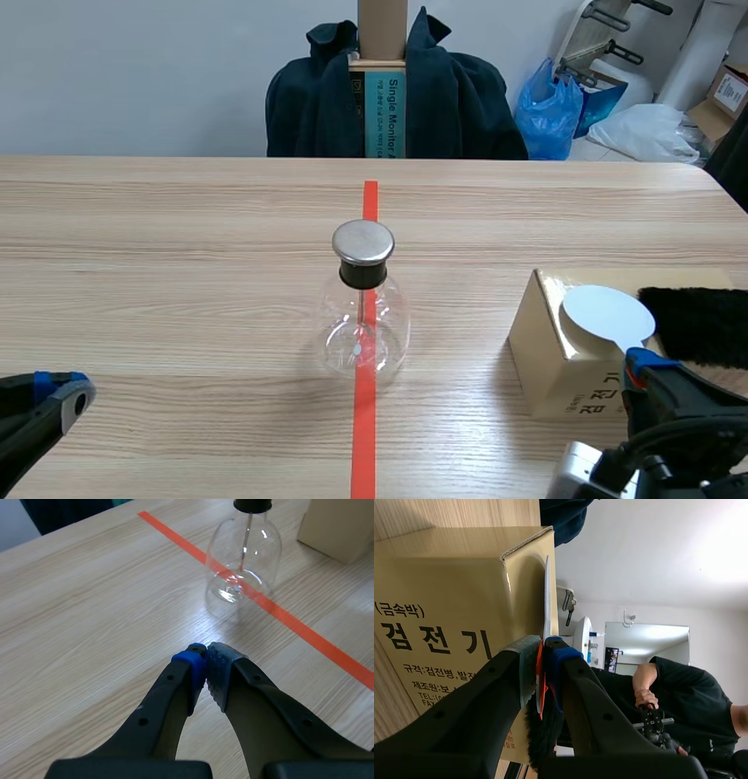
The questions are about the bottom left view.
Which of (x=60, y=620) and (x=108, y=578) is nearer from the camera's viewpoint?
(x=60, y=620)

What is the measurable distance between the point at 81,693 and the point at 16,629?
15.5 centimetres

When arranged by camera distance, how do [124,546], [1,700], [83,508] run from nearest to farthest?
[1,700], [124,546], [83,508]

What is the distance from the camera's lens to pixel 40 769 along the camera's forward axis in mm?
217

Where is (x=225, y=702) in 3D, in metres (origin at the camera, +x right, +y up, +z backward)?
(0.017, -0.028, -0.107)

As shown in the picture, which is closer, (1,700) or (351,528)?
(1,700)

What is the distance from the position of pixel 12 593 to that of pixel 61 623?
0.403 feet

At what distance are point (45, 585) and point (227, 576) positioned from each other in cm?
28.9

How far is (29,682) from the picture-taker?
269mm

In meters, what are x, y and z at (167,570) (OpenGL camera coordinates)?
(-0.034, 0.116, -0.365)

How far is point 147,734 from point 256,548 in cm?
25.5

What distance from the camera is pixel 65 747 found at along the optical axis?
22.7 centimetres

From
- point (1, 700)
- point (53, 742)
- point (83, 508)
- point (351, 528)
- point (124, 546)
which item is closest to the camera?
point (53, 742)

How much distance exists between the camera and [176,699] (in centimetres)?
8.2

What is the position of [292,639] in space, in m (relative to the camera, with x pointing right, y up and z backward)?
(0.127, 0.005, -0.279)

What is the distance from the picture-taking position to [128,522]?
17.97 inches

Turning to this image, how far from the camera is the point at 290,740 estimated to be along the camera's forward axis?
0.206 feet

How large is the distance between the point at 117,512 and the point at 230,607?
0.35m

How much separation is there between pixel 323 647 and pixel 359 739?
103 millimetres

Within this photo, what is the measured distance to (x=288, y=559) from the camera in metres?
0.36

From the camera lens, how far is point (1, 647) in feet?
0.99

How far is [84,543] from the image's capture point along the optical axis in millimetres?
425

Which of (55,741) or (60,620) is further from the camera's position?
(60,620)
